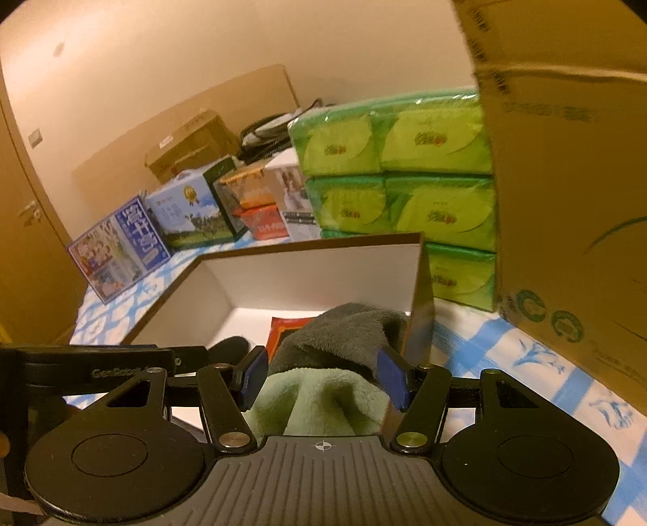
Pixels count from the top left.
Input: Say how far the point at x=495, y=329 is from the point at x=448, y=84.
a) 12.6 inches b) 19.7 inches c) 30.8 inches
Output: c
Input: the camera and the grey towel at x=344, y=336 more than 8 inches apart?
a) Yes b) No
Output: a
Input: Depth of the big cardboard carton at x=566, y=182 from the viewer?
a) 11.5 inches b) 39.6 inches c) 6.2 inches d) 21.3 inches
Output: c
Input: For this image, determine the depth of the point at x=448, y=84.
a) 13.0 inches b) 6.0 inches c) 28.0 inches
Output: c
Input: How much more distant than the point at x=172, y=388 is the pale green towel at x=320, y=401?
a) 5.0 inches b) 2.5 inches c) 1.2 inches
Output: a
